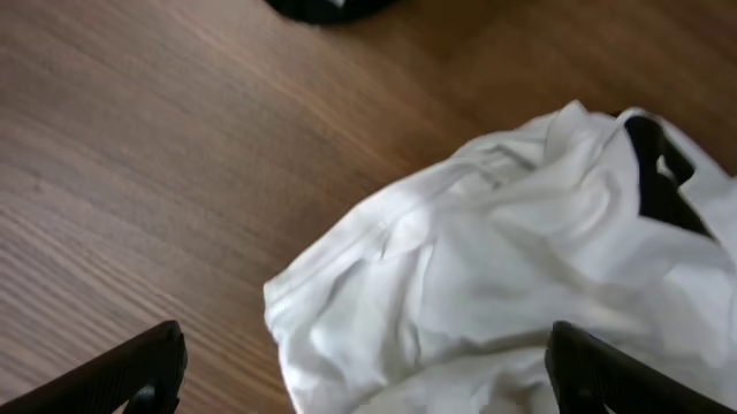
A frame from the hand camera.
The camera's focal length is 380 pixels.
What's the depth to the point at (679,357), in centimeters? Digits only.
22.0
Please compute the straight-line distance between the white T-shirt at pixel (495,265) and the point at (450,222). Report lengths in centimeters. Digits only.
3.3
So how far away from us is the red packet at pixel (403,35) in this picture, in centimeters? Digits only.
no red packet in view
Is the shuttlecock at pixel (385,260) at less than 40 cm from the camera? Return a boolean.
not in frame
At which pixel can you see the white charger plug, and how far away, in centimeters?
can't see any white charger plug
